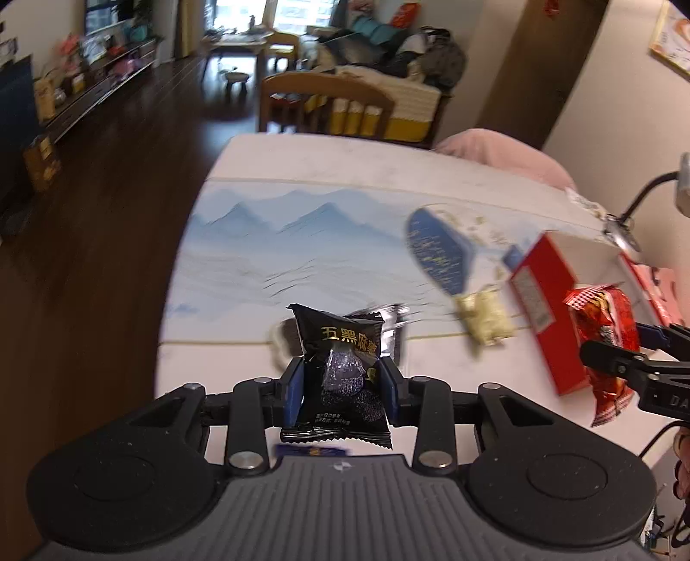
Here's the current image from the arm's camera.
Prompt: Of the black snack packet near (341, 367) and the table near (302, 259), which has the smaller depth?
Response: black snack packet

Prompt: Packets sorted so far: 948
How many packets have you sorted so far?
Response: 948 packets

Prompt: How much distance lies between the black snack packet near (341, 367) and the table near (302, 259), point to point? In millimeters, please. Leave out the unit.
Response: 277

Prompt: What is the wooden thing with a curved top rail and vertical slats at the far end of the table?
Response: A chair

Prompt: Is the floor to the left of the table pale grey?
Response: No, the floor there is dark brown.

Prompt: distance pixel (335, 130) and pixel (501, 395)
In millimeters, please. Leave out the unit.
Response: 2134

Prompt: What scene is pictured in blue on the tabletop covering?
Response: Misty mountains

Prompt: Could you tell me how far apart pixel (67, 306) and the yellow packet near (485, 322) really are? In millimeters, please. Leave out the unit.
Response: 1472

